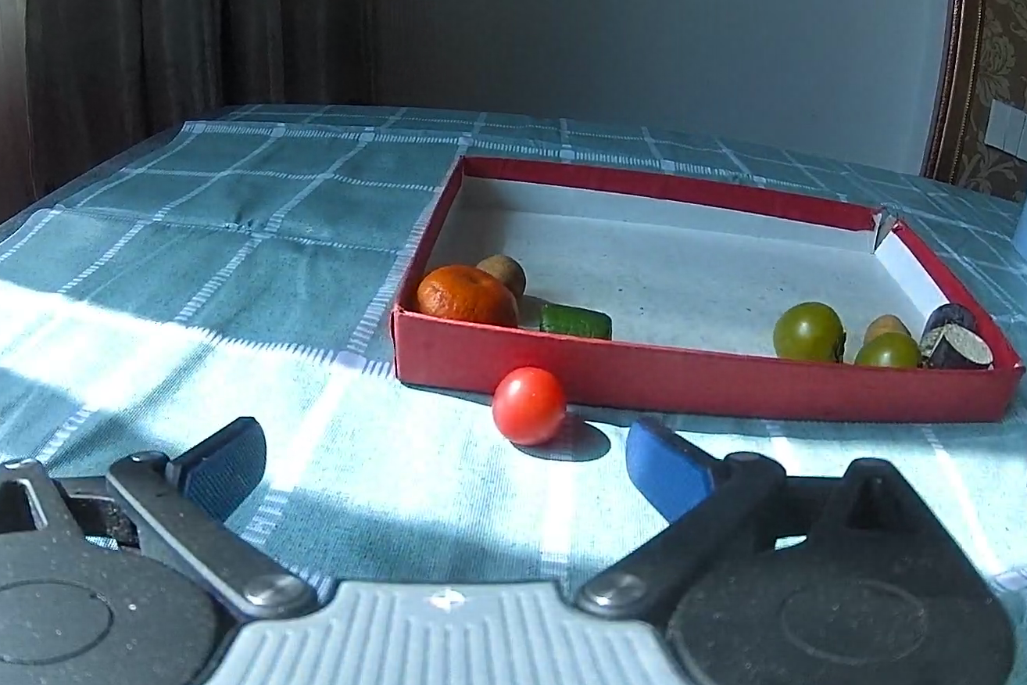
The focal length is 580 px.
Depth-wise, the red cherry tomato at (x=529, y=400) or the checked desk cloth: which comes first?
Pretty sure it's the red cherry tomato.
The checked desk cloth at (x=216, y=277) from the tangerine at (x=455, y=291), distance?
About 14.4 cm, straight-line.
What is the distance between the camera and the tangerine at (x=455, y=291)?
The depth is 22.7 cm.
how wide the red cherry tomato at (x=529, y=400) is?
2.6 cm wide.
